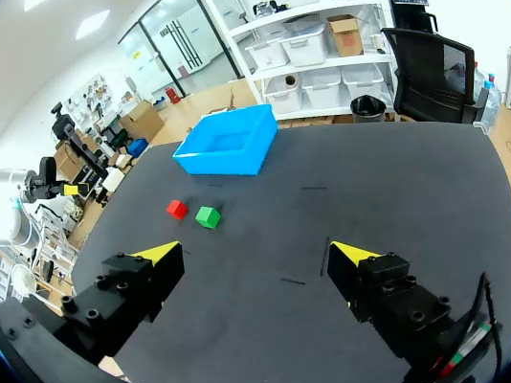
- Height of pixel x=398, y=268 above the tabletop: 18.6 cm.
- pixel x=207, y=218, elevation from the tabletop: 2.6 cm.
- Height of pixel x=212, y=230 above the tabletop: 0.0 cm.
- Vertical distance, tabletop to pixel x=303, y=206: 0.0 cm.
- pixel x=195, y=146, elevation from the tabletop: 3.8 cm.
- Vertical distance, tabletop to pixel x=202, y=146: 2.0 cm.
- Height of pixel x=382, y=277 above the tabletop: 18.7 cm.
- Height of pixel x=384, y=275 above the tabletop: 18.7 cm.
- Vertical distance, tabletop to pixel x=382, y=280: 18.6 cm.
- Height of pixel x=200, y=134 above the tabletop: 4.8 cm.
